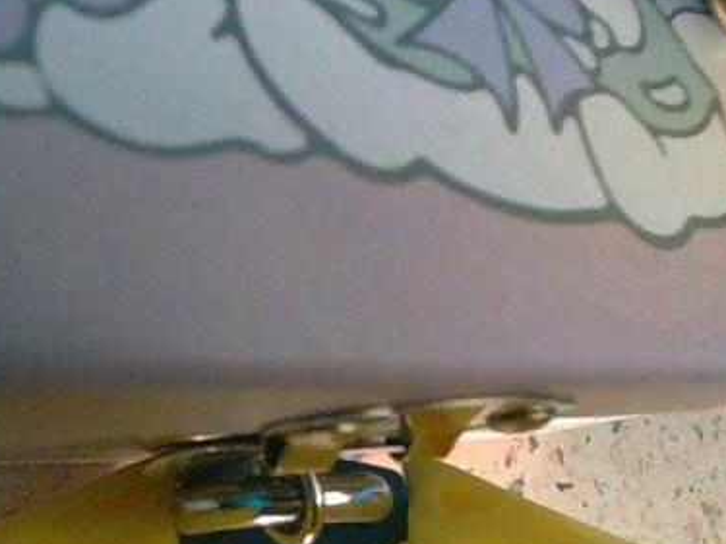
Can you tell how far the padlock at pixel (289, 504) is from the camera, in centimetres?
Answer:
Roughly 7.7 cm from the viewpoint.
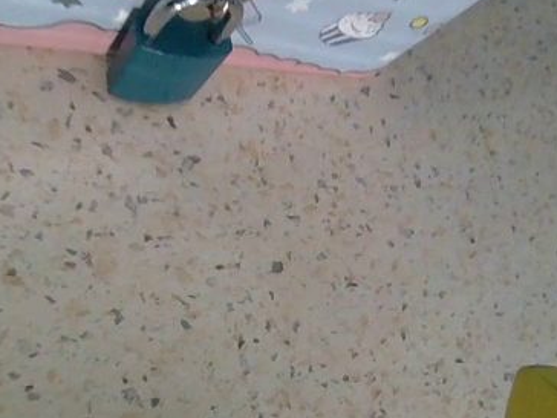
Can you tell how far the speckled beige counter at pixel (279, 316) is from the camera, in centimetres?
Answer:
Roughly 16.0 cm from the viewpoint.
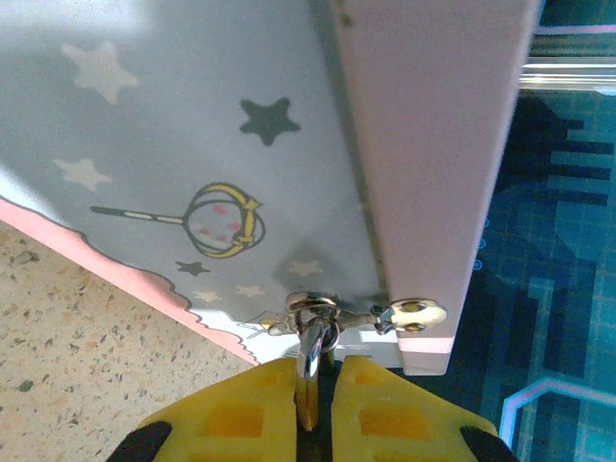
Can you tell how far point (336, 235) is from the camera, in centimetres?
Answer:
Roughly 6.9 cm from the viewpoint.
